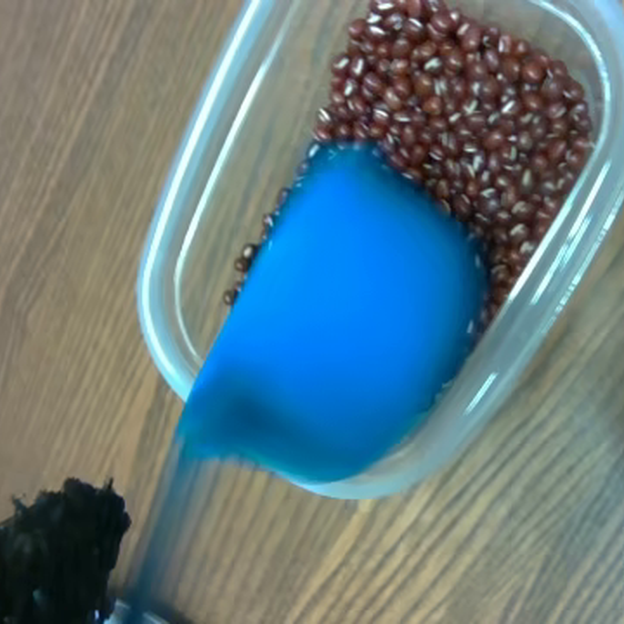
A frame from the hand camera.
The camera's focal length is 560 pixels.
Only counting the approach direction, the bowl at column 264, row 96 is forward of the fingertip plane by 11 cm.
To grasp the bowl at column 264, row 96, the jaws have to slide left.
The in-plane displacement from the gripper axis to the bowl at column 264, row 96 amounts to 4 cm to the left and 6 cm up.
